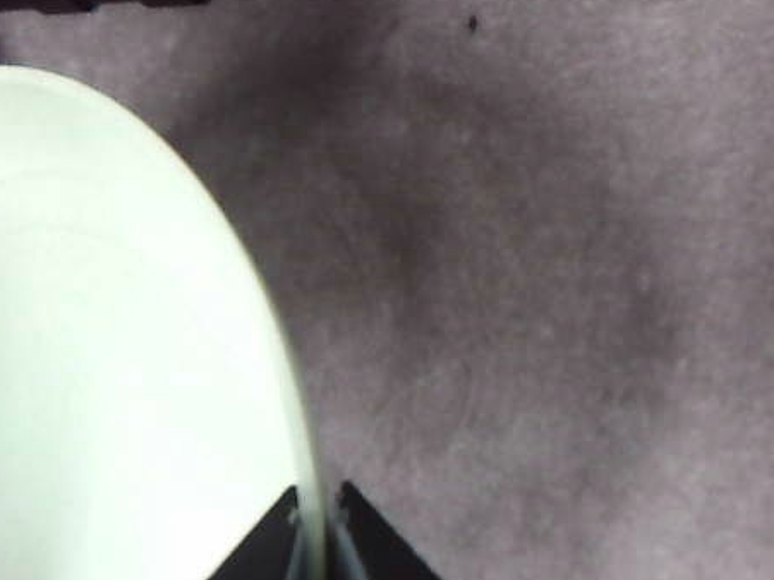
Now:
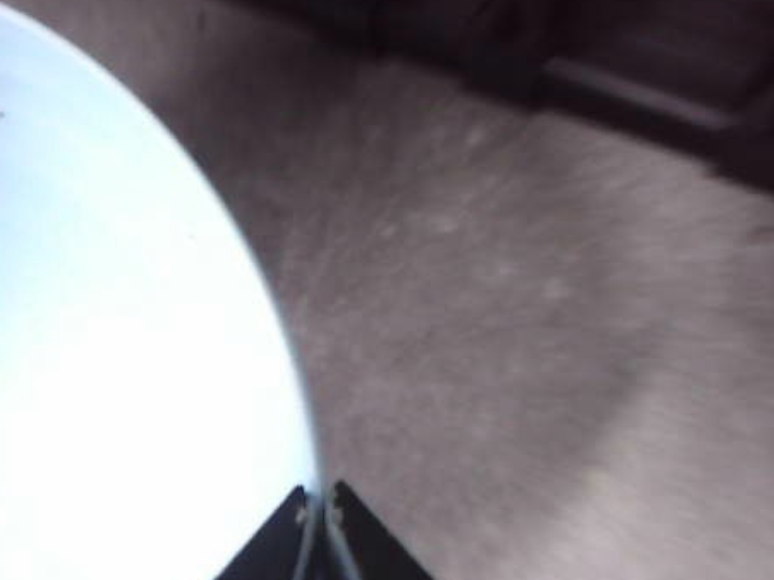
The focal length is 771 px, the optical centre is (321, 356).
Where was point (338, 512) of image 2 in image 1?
on the gripper
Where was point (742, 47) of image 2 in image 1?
out of view
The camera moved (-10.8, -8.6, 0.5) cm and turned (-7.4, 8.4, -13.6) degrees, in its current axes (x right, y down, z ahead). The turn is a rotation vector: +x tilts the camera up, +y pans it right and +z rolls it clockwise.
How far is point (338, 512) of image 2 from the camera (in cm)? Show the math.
Same point in image 1: it moves with the camera, so can't triangulate
Depth ~ 11.7 cm
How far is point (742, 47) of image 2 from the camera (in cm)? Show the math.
Same point in image 1: out of view, so can't triangulate
Depth ~ 19.8 cm
